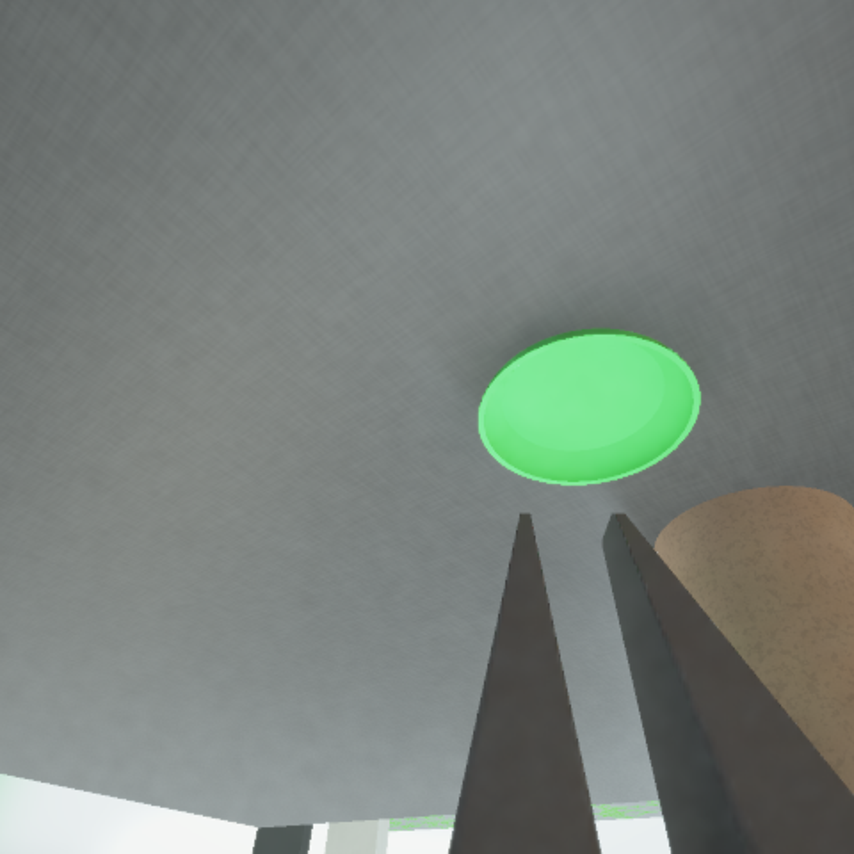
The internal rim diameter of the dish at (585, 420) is 6.5 cm.
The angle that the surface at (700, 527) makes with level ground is 87 degrees.
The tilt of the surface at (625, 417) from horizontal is 0 degrees.
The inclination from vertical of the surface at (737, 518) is 3 degrees.
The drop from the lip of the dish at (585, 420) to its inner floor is 0.9 cm.
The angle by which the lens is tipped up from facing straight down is 47 degrees.
